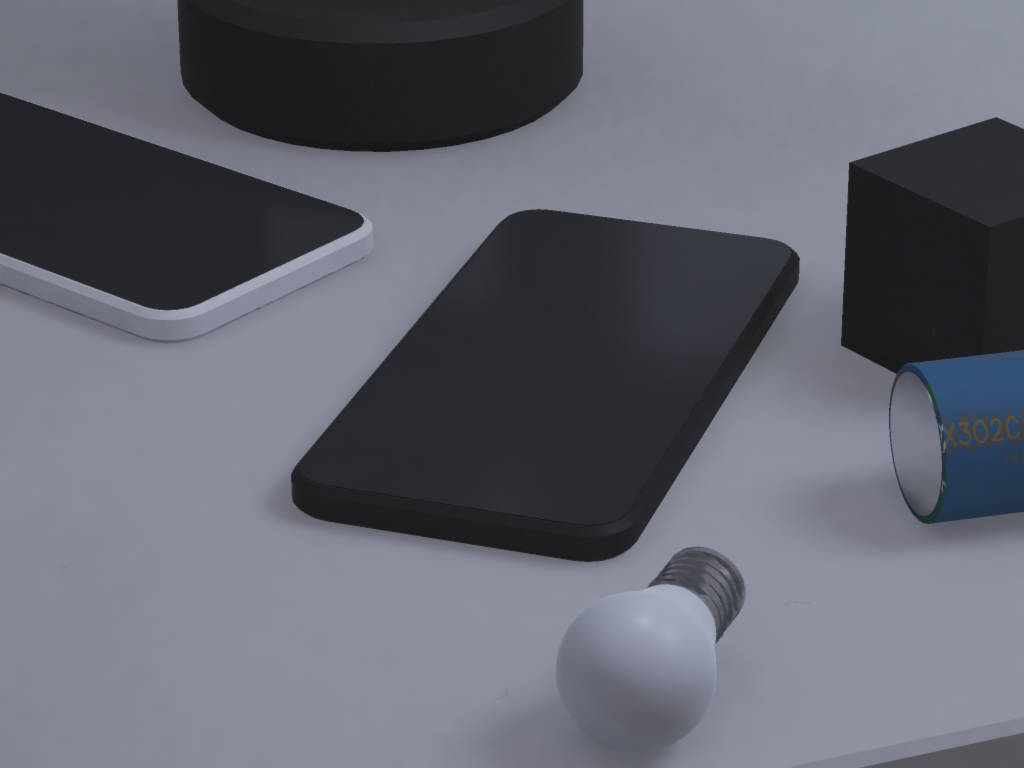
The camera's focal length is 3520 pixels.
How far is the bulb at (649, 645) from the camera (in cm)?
63.8
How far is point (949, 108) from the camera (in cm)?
93.0
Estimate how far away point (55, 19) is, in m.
0.991
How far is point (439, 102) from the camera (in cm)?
89.6
